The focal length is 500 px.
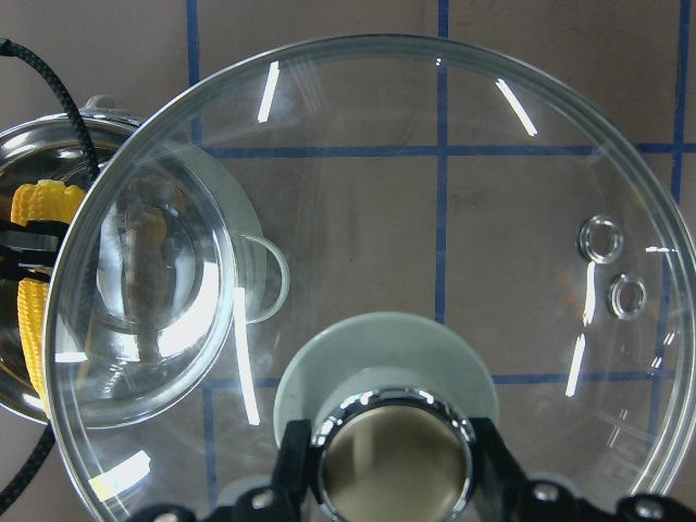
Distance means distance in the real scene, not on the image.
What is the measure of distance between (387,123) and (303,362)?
37.1cm

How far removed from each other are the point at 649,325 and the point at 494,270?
6.02 inches

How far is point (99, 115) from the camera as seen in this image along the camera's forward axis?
377 millimetres

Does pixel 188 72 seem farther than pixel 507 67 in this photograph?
Yes

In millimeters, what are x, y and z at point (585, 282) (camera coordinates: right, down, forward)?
(234, 25, 510)

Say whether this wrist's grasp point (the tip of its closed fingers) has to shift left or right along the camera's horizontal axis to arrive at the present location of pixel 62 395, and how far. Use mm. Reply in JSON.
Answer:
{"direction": "left", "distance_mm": 122}

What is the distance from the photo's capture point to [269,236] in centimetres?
49.1

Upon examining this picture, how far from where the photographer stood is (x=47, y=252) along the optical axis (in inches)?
12.13

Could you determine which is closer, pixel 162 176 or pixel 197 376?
pixel 162 176

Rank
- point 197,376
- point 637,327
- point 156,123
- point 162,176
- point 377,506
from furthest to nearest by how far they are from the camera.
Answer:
point 637,327 → point 197,376 → point 162,176 → point 156,123 → point 377,506

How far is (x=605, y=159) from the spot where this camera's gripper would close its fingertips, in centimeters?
13.4

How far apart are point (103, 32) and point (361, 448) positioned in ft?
1.64

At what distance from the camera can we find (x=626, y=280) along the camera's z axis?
470 mm

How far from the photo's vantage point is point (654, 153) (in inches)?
19.86

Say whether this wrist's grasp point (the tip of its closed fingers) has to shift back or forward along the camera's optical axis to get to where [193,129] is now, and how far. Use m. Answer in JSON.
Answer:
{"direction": "forward", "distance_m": 0.032}

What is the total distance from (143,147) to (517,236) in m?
0.41

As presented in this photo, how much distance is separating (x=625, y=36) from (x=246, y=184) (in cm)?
39.7

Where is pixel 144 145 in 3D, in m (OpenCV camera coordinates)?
(-0.077, -0.041, 0.183)

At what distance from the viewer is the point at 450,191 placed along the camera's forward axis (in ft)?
1.66

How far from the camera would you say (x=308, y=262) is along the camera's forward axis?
50.8 cm

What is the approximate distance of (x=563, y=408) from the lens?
527 mm

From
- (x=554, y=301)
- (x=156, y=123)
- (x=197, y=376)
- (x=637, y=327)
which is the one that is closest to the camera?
(x=156, y=123)

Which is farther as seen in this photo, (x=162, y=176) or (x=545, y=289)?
(x=545, y=289)

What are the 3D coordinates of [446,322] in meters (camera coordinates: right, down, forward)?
(0.095, 0.067, 0.521)

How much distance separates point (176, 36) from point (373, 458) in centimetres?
47.3

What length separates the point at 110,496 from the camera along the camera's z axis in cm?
19.3

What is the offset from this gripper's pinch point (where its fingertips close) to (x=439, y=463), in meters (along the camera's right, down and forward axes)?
(0.012, -0.006, -0.027)
